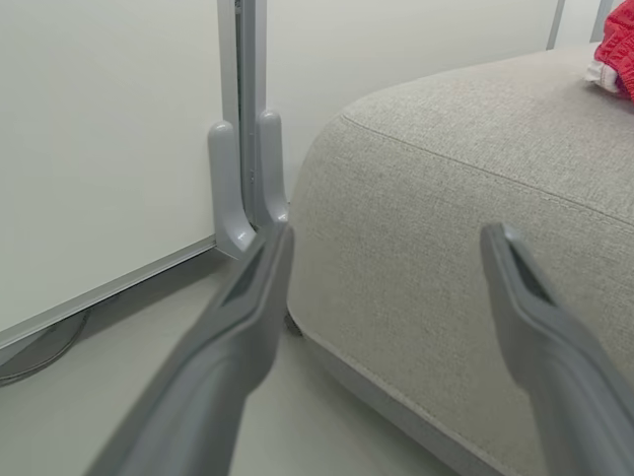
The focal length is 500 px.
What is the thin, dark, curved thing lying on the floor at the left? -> A cable
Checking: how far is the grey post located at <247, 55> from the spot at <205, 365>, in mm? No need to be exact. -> ~623 millimetres.
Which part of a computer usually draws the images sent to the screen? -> The graphics processor
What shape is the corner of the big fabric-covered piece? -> Its corner is smoothly rounded.
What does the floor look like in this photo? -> It is a plain, smooth grey floor.
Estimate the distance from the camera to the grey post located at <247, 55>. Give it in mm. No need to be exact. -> ~641 millimetres.
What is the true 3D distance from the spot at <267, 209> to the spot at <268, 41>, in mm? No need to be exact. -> ~239 millimetres.
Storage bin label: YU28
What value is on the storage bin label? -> YU28
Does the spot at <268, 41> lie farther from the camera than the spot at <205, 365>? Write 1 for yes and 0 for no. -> 1
